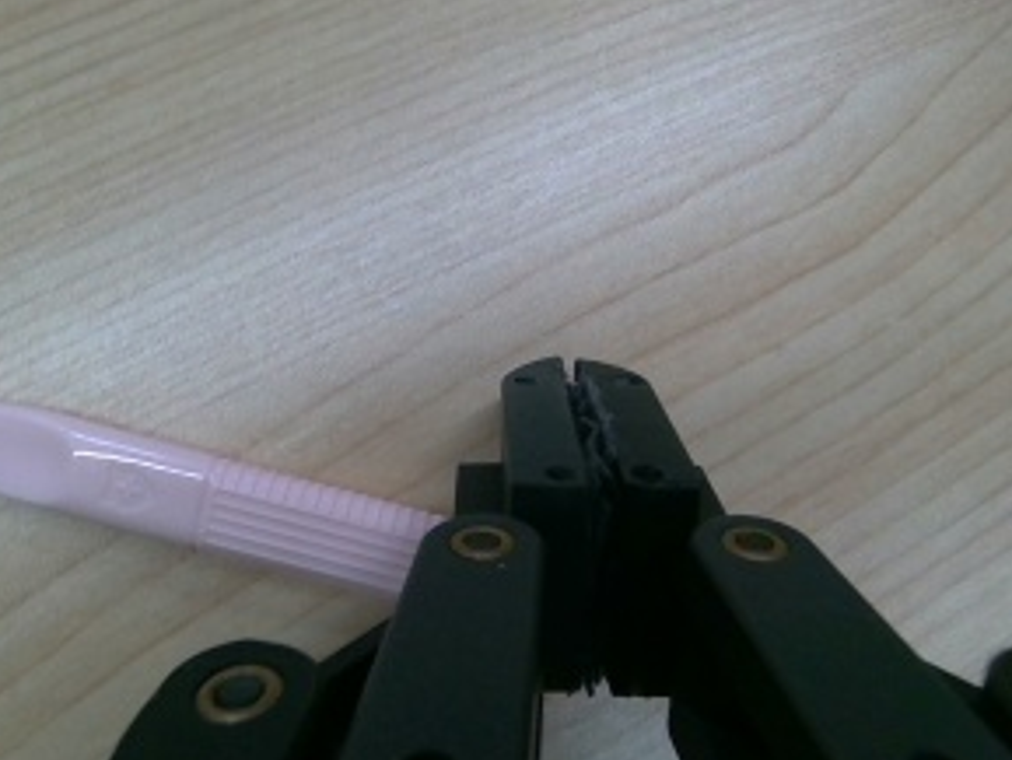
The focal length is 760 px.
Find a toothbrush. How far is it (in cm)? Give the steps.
Position in the image: (145, 485)
Endpoints: (76, 512), (100, 424)
Size in the image = √((100 - 76)² + (512 - 424)²) = 91 px
True size ≈ 1.2 cm
Distance from the camera = focal length · true size / size in the image = 760 · 1.2 / 91 = 10.0 cm
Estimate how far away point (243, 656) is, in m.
0.06
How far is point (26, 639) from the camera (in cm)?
9.8
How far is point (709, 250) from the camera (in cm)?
11.3
